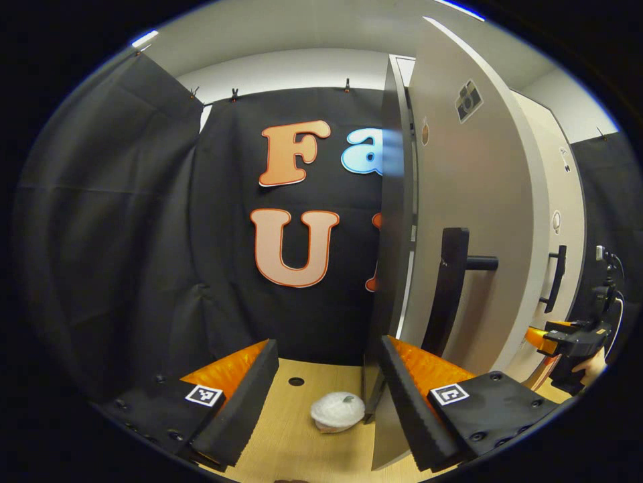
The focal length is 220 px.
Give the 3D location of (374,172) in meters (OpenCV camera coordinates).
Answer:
(0.180, -0.271, 0.691)

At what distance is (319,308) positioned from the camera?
0.715 meters

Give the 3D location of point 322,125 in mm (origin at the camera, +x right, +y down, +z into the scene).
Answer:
(0, -493, 698)

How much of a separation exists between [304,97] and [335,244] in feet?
2.301

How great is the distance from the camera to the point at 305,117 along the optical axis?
0.702m

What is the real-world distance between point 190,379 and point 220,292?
0.699 metres

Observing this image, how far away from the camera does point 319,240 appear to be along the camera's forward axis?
704 millimetres

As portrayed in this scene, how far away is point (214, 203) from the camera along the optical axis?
0.692 m

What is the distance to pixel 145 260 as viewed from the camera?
49.0 centimetres

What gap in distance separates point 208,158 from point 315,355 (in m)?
0.953

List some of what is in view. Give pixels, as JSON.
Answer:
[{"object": "crumpled wad", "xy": [336, 412]}, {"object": "desk", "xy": [295, 430]}]

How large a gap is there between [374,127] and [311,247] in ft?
1.849

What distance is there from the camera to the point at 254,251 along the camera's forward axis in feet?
2.366

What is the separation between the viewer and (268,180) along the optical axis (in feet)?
2.311

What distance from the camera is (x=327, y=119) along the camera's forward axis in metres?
0.697
